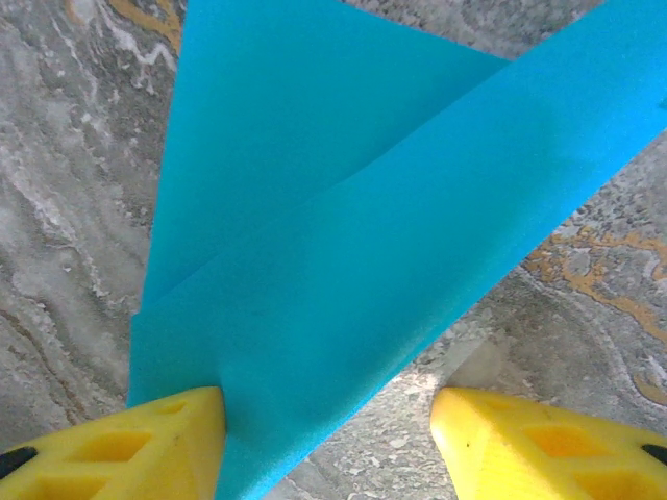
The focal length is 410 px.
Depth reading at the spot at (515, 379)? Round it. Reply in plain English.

It's roughly 3 inches from the lens.

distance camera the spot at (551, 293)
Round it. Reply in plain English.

Depth: 3 inches.

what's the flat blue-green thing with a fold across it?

a folded sheet, maybe paper

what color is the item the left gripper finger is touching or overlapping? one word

teal

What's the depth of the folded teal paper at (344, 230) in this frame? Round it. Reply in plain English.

That's 3 inches.

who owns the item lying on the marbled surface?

Can't tell who owns it from the photo.

